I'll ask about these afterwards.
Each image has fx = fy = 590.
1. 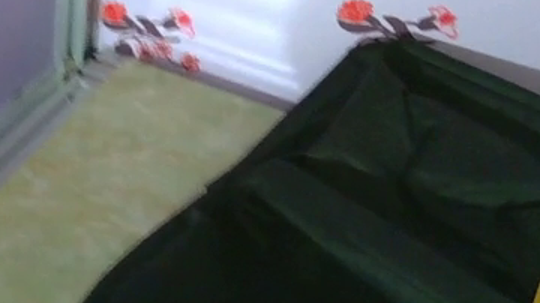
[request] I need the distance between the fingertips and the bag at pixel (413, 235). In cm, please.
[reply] 29.3 cm
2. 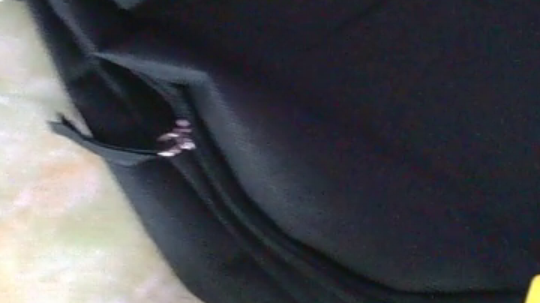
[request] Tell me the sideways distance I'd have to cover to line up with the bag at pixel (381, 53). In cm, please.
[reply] right by 6.4 cm
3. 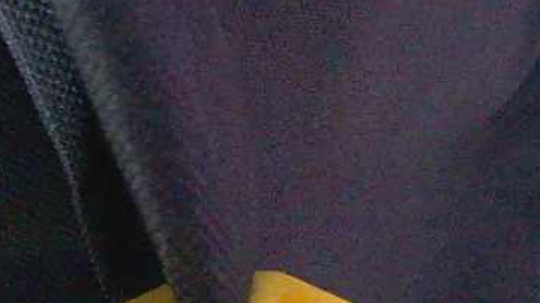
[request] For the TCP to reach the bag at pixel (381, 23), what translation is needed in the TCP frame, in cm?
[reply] right by 3.5 cm, up by 1.4 cm, forward by 6.7 cm
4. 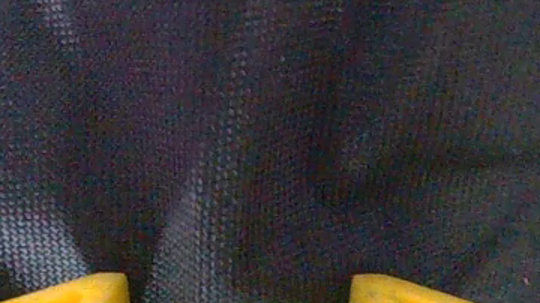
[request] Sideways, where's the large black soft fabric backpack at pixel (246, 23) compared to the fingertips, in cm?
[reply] right by 0.1 cm
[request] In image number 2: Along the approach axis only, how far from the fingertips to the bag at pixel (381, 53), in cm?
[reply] 17.2 cm
